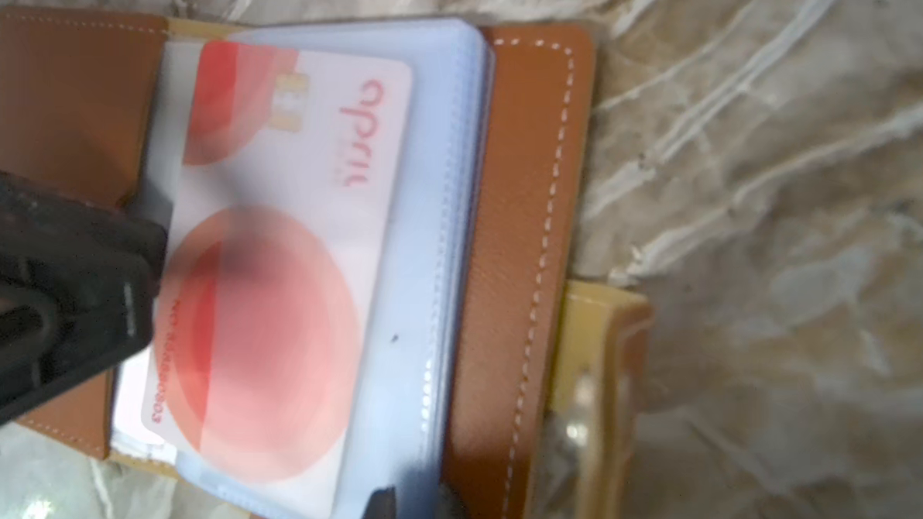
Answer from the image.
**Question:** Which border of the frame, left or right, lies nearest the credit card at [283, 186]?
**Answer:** left

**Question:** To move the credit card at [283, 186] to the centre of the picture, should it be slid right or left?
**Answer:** right

